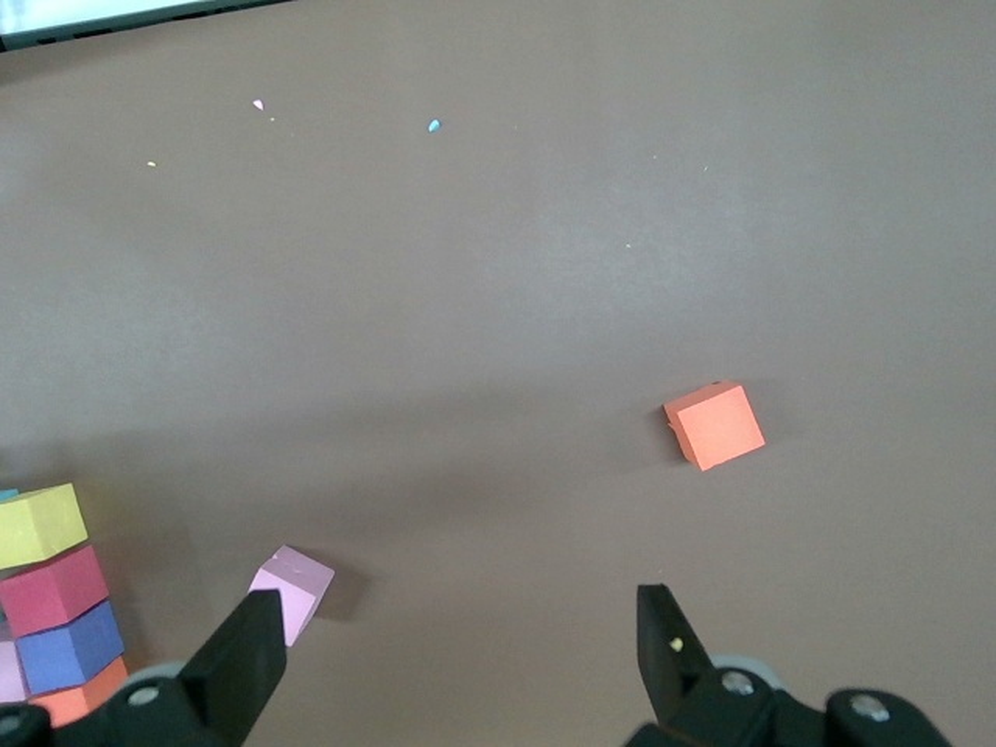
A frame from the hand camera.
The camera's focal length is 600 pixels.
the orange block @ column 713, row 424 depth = 54 centimeters.
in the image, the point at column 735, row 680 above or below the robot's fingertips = Below.
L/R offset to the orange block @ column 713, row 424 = 20 centimeters to the right.
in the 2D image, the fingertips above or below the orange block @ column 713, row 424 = Below.
